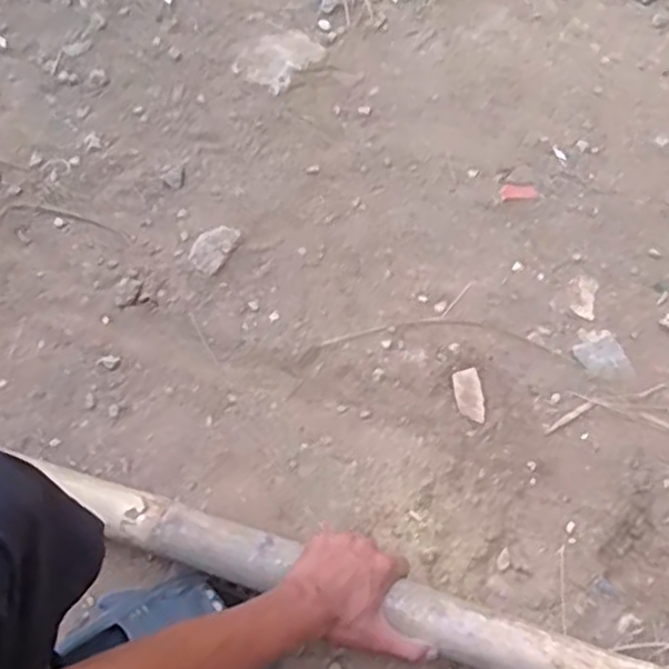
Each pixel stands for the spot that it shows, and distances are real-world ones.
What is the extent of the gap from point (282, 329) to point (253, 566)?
11.18 inches

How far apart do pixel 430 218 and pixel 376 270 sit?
0.323 feet

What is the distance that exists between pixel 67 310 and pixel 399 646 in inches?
21.73

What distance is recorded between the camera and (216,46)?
100.3 centimetres

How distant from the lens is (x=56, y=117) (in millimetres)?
981

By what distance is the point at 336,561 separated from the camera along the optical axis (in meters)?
0.660

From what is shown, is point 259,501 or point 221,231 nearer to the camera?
point 259,501

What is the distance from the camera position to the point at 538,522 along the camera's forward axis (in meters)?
0.782

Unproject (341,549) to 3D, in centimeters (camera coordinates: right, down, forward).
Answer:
(0.7, 20.0, 66.8)

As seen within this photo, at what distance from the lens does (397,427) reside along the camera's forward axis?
817mm

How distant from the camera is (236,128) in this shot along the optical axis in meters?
0.958

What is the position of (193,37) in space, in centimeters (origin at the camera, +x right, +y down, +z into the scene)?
(-19.5, -41.2, 101.2)

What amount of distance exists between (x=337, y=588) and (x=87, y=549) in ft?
0.730

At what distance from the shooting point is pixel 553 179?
918 millimetres

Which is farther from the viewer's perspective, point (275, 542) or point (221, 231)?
point (221, 231)

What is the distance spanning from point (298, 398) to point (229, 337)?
0.112m

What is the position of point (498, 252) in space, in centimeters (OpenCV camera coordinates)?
(20.0, -10.0, 88.5)

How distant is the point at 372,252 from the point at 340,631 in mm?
449

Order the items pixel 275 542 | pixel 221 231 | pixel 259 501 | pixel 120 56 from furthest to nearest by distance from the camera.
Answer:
pixel 120 56, pixel 221 231, pixel 259 501, pixel 275 542

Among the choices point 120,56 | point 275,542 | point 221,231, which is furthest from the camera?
point 120,56

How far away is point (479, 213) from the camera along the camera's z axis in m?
0.907

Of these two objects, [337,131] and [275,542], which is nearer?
[275,542]

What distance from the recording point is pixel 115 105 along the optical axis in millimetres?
991
